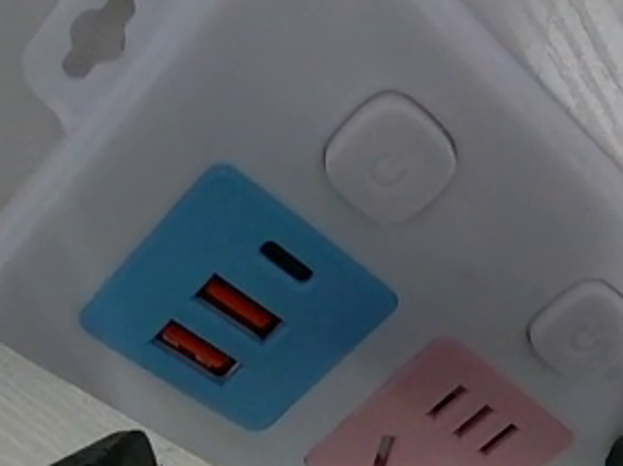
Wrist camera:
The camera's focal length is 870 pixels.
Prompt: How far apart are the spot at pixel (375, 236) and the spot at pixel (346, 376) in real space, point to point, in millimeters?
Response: Roughly 25 millimeters.

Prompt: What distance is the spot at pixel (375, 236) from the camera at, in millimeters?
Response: Approximately 123 millimeters.

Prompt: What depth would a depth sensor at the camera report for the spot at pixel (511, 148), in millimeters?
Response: 117 millimeters.

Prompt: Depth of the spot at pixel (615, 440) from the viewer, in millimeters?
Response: The depth is 141 millimeters.

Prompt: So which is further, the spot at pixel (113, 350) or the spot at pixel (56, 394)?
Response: The spot at pixel (56, 394) is farther.

